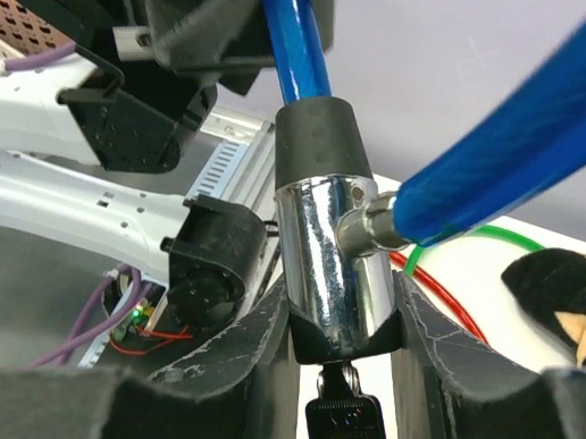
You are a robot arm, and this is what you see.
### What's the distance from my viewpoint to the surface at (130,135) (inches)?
About 12.1 in.

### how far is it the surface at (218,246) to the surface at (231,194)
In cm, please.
About 23.4 cm.

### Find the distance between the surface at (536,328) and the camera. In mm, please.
About 558 mm.

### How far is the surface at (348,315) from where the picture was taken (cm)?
About 10.7 cm.

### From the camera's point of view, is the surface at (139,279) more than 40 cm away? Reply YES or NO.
YES.

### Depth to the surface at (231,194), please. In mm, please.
About 636 mm.

